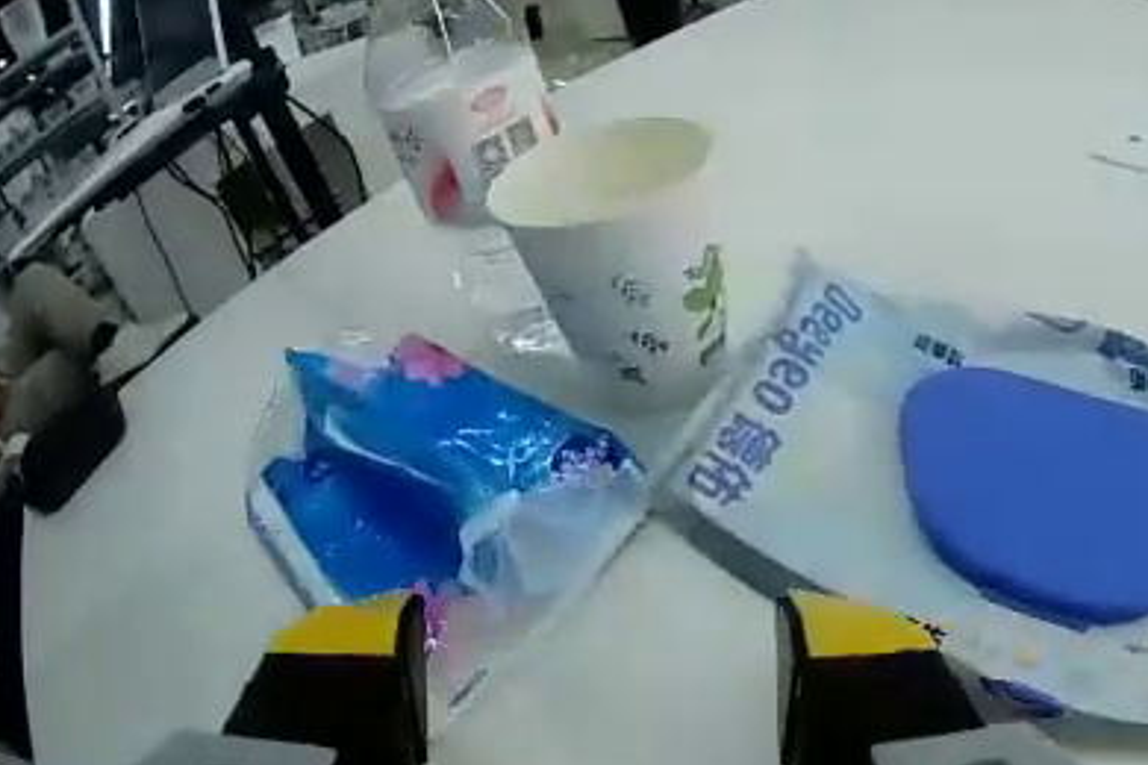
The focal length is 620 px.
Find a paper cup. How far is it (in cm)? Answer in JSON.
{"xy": [572, 230], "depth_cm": 16.0}
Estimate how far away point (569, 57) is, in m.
3.825
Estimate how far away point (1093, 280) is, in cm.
18.9
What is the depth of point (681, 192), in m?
0.161
